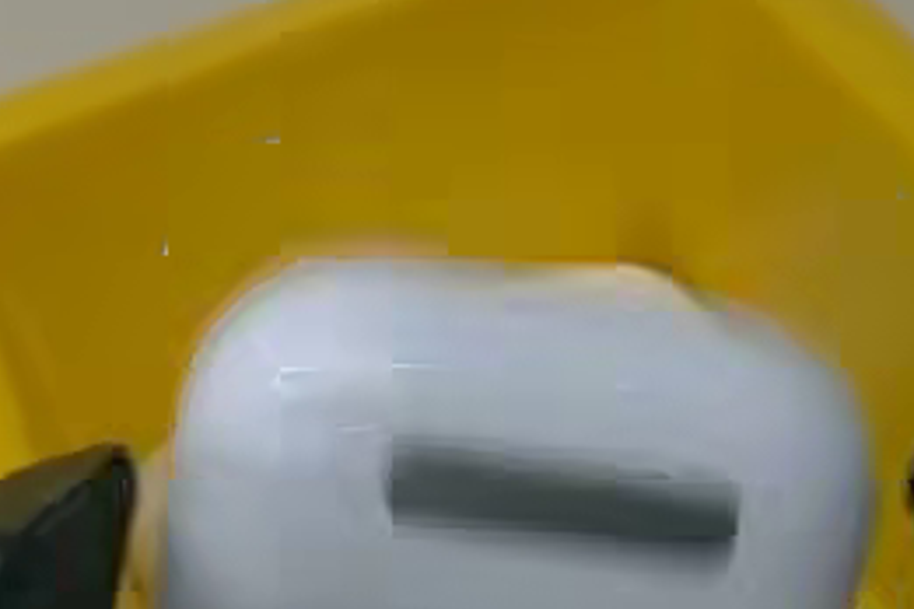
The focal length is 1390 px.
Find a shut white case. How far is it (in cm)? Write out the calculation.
Pixel: (499, 586)
Endpoints: (166, 532), (854, 591)
Span in the image = √((854 − 166)² + (591 − 532)²) = 691 px
True span ≈ 4.6 cm
Distance from the camera = focal length × true span ÷ span in the image = 1390 × 4.6 ÷ 691 = 9.3 cm
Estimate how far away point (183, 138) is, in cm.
17.4
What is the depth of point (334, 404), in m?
0.090
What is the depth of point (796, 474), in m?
0.090
